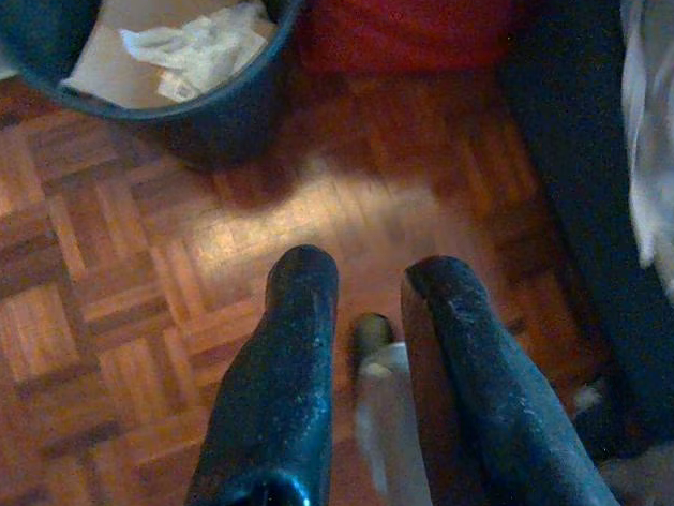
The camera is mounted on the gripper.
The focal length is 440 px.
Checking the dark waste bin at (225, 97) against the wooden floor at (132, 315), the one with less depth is the dark waste bin.
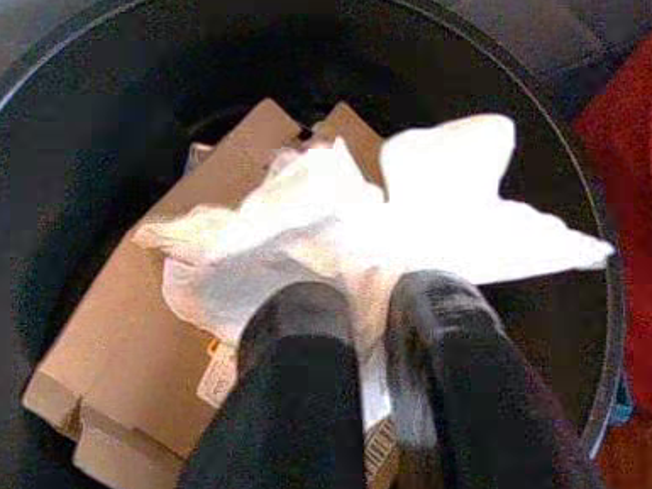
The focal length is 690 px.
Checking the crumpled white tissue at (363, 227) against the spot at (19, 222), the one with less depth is the crumpled white tissue at (363, 227).
